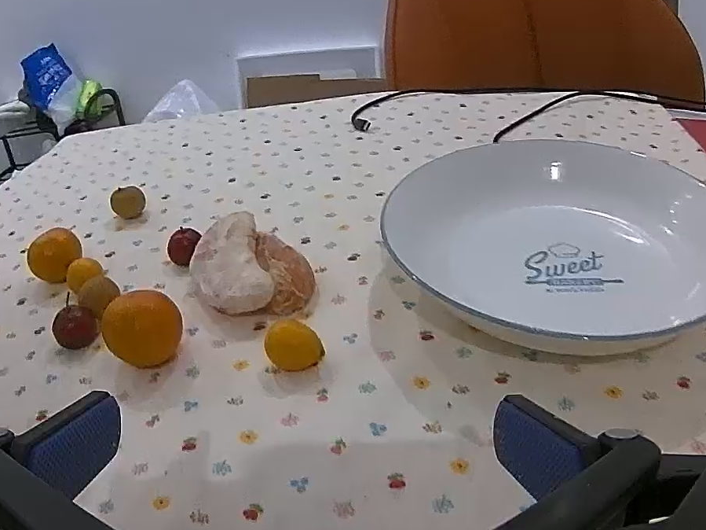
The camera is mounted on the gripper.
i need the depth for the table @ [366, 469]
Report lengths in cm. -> The camera sees the table @ [366, 469] at a depth of 22.3 cm.
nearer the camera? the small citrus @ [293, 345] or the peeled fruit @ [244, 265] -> Of the peeled fruit @ [244, 265] and the small citrus @ [293, 345], the one nearer the lens is the small citrus.
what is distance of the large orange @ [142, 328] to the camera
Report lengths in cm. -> The range from the camera to the large orange @ [142, 328] is 28.3 cm.
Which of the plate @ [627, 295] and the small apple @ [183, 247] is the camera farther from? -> Between the plate @ [627, 295] and the small apple @ [183, 247], the greater distance from the camera belongs to the small apple.
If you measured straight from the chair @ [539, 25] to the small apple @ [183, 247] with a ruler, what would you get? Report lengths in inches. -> Straight-line distance, the chair @ [539, 25] to the small apple @ [183, 247]: 24.0 in.
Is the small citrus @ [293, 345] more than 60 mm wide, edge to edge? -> Nope
